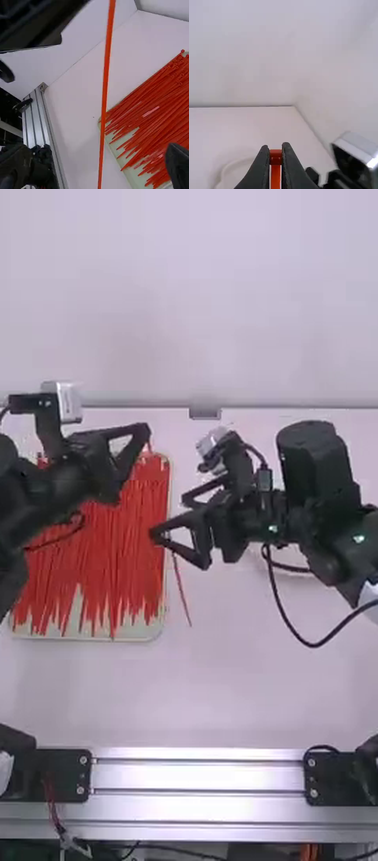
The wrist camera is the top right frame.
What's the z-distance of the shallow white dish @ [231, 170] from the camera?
47.0 centimetres from the camera.
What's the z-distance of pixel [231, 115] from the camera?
65.2 centimetres from the camera.
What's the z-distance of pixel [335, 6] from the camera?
60.0 centimetres from the camera.
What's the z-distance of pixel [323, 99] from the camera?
99.8 centimetres from the camera.
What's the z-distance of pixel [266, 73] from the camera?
67.5 centimetres from the camera.
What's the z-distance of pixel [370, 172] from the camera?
12.8 centimetres from the camera.
